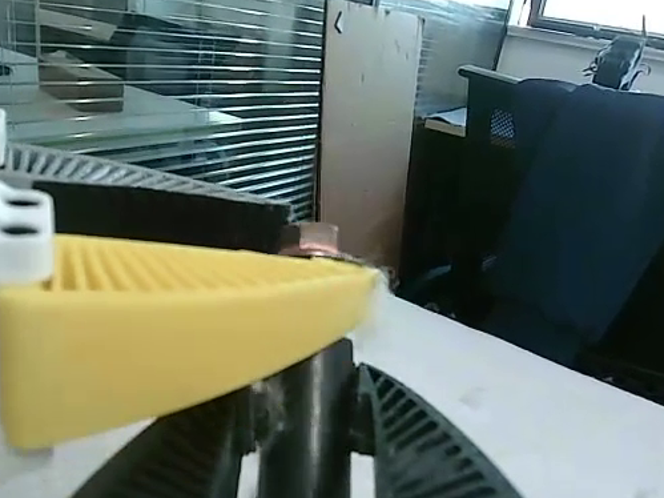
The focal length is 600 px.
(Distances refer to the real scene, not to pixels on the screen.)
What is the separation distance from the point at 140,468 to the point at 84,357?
0.032 metres

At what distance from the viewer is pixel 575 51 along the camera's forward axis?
2130 mm

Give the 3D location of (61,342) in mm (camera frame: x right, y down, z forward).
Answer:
(-30, 11, 68)

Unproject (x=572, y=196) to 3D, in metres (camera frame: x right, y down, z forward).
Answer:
(0.195, -0.042, 0.490)

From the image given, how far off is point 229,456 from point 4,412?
0.041m

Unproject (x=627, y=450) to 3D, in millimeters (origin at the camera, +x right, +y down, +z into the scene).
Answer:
(189, 129, 380)

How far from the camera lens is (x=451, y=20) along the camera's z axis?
180.0 centimetres

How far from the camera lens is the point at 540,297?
1.649 feet

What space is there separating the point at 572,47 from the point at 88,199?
2.308 m

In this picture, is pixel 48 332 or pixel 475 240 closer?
pixel 48 332

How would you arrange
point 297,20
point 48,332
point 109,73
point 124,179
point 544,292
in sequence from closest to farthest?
point 48,332 < point 124,179 < point 544,292 < point 109,73 < point 297,20

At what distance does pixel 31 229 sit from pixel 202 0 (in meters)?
1.071

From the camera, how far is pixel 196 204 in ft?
0.417

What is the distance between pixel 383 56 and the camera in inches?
56.27

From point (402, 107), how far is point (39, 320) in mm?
1577

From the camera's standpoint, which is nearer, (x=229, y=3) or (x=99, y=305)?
(x=99, y=305)

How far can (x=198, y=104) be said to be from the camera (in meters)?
1.077

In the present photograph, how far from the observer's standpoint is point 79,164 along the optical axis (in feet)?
0.408

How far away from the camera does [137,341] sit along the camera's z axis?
0.073 metres

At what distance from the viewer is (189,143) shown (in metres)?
1.055

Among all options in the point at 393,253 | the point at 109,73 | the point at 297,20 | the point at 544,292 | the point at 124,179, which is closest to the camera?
the point at 124,179

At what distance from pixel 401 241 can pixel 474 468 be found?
5.568 ft

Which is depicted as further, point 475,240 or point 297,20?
point 297,20
